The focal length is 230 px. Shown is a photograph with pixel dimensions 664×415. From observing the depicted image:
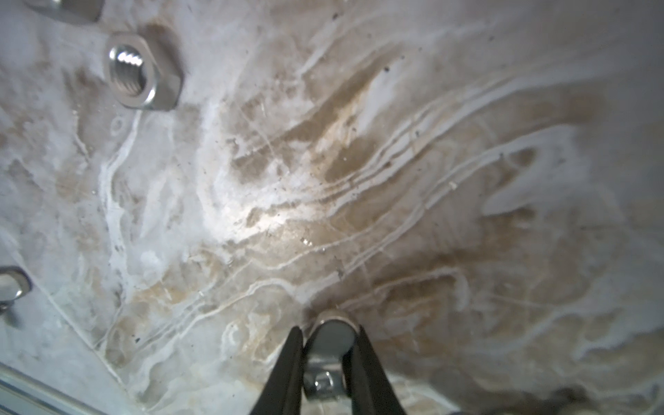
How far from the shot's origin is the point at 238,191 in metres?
0.090

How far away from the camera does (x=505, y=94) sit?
6.6 centimetres

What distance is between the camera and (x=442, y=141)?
72 mm

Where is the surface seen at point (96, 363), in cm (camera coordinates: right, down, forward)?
(-13.9, 8.9, 14.0)

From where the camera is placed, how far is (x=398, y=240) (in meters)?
0.082

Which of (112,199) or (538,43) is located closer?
(538,43)

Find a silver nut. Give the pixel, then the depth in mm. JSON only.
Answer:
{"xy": [330, 347], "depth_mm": 84}

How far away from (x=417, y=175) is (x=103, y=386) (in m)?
0.214

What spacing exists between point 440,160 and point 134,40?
10.4 cm

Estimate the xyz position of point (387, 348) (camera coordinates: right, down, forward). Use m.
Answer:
(0.025, 0.054, 0.095)

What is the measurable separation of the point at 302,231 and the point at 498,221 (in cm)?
6.6

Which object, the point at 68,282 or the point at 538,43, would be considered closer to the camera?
the point at 538,43

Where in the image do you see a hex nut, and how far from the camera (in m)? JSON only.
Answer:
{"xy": [144, 72], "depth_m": 0.082}

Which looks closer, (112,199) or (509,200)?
(509,200)

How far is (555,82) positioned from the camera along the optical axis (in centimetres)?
6.3

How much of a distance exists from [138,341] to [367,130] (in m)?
0.156

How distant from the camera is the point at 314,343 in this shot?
85 millimetres

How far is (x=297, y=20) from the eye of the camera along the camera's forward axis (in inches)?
2.81

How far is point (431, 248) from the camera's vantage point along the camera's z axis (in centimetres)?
8.1
